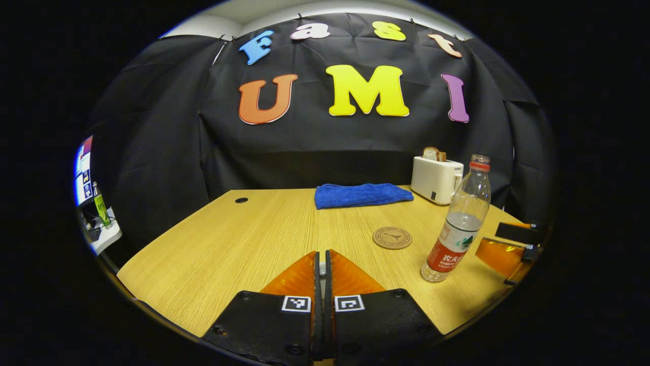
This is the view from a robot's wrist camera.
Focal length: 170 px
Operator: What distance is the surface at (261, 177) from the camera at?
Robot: 67.1 centimetres
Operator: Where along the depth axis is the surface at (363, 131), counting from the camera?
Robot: 57.9 centimetres
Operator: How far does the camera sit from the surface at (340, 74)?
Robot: 52.2 centimetres
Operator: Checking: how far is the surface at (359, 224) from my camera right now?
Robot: 37.1 centimetres
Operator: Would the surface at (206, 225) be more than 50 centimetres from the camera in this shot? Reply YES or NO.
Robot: NO
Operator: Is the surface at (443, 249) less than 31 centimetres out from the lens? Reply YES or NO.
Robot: YES
